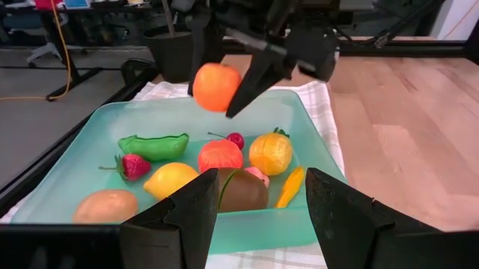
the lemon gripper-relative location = 8 cm to the left, 7 cm down, 11 cm forward
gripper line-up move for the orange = 3 cm to the left, 2 cm up
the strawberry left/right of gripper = left
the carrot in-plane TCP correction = 4 cm to the right, 8 cm down
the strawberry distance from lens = 28 cm
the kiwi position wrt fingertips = 1 cm to the left, 6 cm down, 9 cm forward
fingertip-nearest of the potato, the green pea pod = the potato
